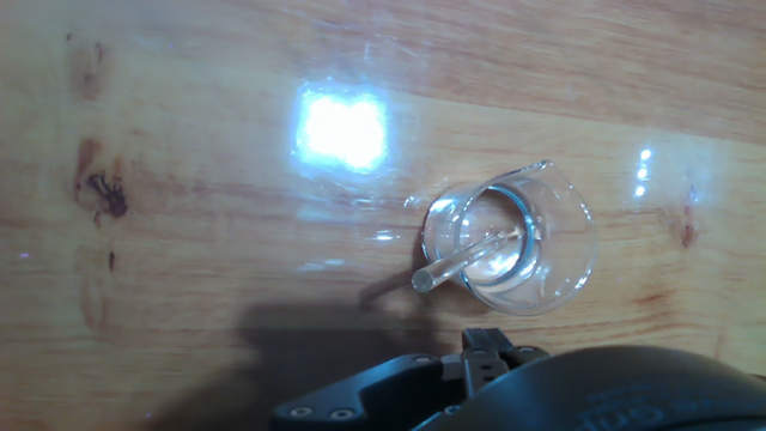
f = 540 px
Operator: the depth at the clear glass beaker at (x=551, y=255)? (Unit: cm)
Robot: 40.7 centimetres
